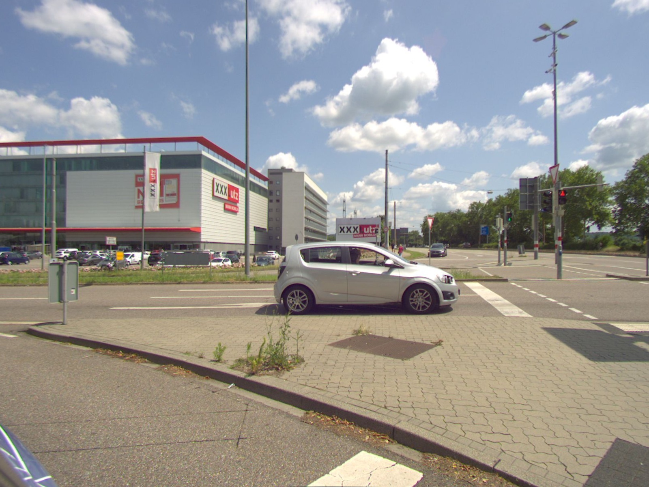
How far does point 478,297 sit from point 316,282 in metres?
4.70

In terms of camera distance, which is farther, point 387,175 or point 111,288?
point 387,175

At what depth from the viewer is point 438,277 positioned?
793 cm

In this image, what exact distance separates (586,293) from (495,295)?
2.53 metres

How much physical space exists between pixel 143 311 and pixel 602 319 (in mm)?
9712

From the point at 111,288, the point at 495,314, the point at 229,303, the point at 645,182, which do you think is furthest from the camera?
the point at 645,182

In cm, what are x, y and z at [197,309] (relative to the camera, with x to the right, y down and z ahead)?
(-308, 155, 989)

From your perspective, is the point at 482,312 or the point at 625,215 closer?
the point at 482,312

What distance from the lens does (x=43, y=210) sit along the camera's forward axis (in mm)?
44615

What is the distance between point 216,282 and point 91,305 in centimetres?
486

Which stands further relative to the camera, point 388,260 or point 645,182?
point 645,182

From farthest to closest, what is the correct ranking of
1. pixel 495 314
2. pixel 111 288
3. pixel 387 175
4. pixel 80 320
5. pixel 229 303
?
pixel 387 175
pixel 111 288
pixel 229 303
pixel 80 320
pixel 495 314

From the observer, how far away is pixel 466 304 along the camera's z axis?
9300 millimetres

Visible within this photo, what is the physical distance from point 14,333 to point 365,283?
6.69m

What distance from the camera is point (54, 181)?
119ft

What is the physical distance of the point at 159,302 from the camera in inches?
445

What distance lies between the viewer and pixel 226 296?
1202cm

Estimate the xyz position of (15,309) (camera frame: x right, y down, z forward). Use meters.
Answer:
(-8.06, 1.66, 10.69)

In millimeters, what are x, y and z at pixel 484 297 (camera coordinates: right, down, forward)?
(4219, 1366, 10556)

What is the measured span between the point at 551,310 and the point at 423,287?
2.87 m

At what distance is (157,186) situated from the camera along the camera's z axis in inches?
1431

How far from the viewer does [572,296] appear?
34.0 ft

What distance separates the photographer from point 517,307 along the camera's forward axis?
883 cm
